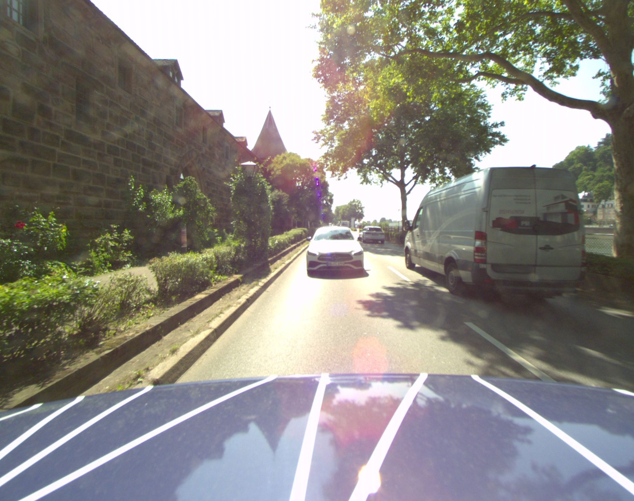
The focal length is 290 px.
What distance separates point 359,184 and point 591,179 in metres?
37.3

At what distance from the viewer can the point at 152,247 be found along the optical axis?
1192cm

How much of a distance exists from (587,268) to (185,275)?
6273 millimetres

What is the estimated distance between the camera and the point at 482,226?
5.03 m

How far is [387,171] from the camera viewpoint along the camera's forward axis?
122 feet

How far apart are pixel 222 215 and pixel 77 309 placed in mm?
21523

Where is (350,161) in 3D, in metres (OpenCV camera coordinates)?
(3.34, -8.97, 28.54)

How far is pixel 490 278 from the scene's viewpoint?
477cm

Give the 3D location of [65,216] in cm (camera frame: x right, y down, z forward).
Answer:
(-799, -110, 948)

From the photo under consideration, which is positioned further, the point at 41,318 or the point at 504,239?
the point at 504,239

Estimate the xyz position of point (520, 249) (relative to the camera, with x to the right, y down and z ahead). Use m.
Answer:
(3.02, -0.03, 4.27)

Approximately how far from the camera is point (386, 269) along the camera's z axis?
34.4 feet

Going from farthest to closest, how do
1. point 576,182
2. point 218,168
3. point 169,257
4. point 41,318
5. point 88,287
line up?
point 218,168
point 169,257
point 88,287
point 576,182
point 41,318

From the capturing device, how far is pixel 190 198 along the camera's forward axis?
13.5 metres

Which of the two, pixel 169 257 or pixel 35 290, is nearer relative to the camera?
pixel 35 290

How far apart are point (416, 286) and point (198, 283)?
5.29 m

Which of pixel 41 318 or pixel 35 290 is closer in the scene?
pixel 41 318

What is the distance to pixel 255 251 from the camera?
9.77 metres

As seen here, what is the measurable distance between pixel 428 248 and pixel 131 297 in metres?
6.60

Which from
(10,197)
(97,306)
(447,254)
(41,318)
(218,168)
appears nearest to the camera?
(41,318)

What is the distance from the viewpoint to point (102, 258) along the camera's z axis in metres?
8.93

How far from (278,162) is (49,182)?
3272 cm

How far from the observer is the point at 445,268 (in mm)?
6522
